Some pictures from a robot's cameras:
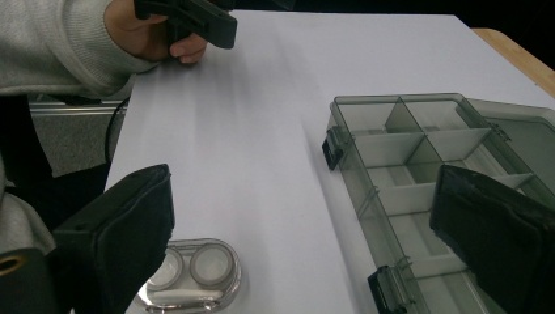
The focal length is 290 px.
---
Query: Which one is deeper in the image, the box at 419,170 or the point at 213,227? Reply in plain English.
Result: Checking the point at 213,227 against the box at 419,170, the farther from the camera turns out to be the box at 419,170.
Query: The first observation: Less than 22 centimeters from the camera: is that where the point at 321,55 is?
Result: no
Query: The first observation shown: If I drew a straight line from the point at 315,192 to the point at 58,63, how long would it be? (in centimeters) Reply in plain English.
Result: The 3D distance between the point at 315,192 and the point at 58,63 comes to 29.3 centimeters.
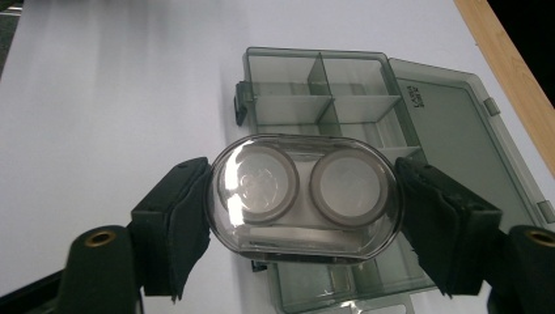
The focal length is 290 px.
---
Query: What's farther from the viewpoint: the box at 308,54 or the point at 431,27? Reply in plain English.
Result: Comparing the point at 431,27 and the box at 308,54, the more distant object is the point at 431,27.
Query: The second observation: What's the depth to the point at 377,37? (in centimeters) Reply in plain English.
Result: Judging by eye, the point at 377,37 is 33.2 centimeters from the camera.
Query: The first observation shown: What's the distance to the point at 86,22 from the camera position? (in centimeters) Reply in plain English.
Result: The distance from the camera to the point at 86,22 is 26.5 centimeters.
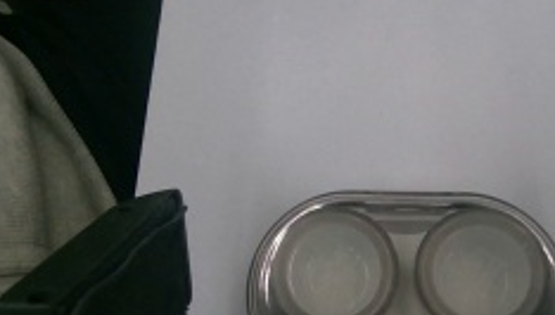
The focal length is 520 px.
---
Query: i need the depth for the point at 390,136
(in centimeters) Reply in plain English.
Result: Seen from the camera, the point at 390,136 lies at a depth of 12.9 centimeters.
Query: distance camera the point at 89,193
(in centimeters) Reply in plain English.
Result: Along the camera's viewing axis, the point at 89,193 is 23.1 centimeters out.
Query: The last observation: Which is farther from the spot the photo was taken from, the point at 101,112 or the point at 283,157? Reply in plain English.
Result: As for the point at 101,112 and the point at 283,157, the farther away is the point at 101,112.
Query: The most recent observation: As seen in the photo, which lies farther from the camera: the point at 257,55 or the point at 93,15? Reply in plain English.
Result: Between the point at 257,55 and the point at 93,15, the greater distance from the camera belongs to the point at 93,15.
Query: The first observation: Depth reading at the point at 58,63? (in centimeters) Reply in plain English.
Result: Along the camera's viewing axis, the point at 58,63 is 29.2 centimeters out.
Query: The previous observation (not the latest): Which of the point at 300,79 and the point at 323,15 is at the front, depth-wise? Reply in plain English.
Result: Out of the point at 300,79 and the point at 323,15, closest to the camera is the point at 300,79.
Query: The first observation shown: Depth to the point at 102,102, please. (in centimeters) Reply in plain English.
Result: The point at 102,102 is at a depth of 127.1 centimeters.
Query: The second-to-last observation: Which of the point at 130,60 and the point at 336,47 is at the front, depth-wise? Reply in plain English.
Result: Between the point at 130,60 and the point at 336,47, the one that comes first in depth is the point at 130,60.
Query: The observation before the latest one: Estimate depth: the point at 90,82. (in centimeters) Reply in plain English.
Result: The point at 90,82 appears at a camera distance of 23.6 centimeters.
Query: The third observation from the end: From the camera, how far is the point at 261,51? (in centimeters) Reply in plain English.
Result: The range from the camera to the point at 261,51 is 36.2 centimeters.
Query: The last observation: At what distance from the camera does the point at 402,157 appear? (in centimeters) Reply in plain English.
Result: Along the camera's viewing axis, the point at 402,157 is 12.6 centimeters out.
